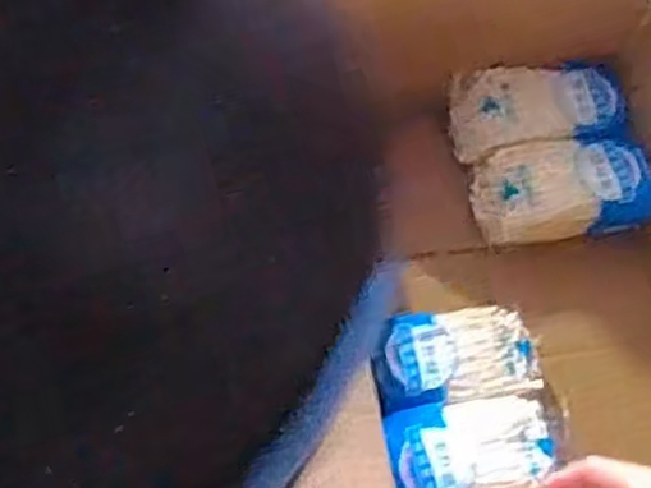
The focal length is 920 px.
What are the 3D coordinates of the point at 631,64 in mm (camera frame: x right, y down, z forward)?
(284, -167, 848)

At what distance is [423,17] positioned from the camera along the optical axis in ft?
2.94

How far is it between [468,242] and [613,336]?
17.1cm

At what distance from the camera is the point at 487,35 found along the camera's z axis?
35.13 inches

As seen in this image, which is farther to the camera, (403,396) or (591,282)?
(591,282)

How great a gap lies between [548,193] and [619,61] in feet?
0.49

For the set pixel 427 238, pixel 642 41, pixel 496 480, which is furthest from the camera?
pixel 427 238

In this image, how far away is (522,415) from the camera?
0.75m

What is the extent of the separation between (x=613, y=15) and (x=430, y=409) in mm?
403

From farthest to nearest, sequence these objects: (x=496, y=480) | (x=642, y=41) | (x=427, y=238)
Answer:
(x=427, y=238) > (x=642, y=41) > (x=496, y=480)

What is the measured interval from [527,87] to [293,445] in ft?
2.48

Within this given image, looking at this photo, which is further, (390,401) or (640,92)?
(640,92)

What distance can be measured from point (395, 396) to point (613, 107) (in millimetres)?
356

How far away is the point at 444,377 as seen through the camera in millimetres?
749

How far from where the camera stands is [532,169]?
2.734 ft

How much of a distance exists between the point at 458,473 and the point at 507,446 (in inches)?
1.90

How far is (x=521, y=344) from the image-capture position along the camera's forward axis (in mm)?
778

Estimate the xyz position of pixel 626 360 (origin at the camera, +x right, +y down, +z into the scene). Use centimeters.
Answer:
(28.8, 11.2, 87.2)

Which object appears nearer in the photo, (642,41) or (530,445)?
(530,445)

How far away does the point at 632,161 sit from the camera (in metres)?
0.84

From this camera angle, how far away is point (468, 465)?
2.348 ft

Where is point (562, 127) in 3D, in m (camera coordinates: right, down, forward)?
(0.225, -0.111, 0.870)

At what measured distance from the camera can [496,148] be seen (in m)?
0.86
